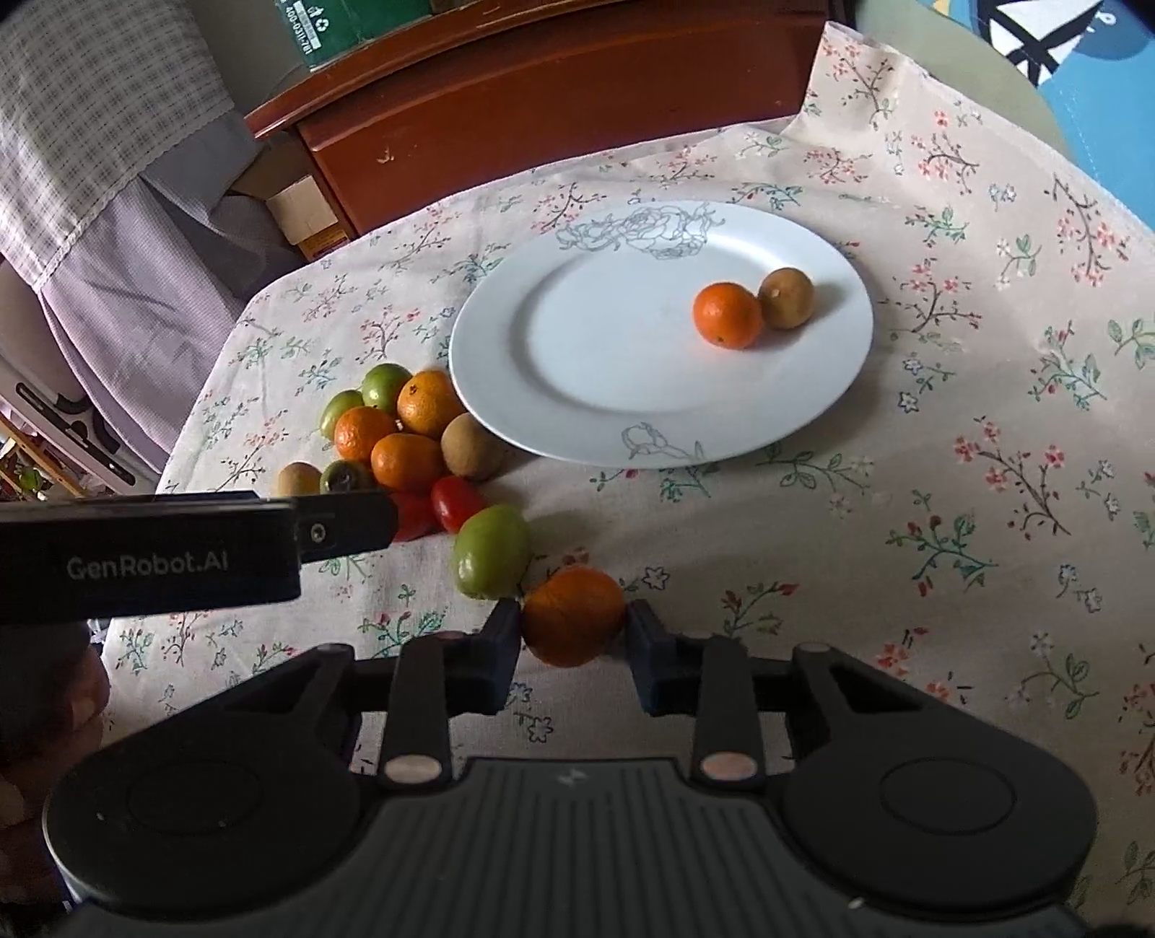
From the camera's viewpoint, on which side of the green fruit at pixel (491, 548) is the small orange fruit at pixel (728, 314) not located: left or right?
A) left
B) right
A) left
Would sliding the small orange fruit at pixel (728, 314) leftward in the image start closing the horizontal gap to the green fruit at pixel (491, 548)?
A) no
B) yes
B) yes
For the slowest grab of the brown fruit at pixel (787, 291), should the gripper parked at the left or right edge of the picture be used?
A) right
B) left
B) left
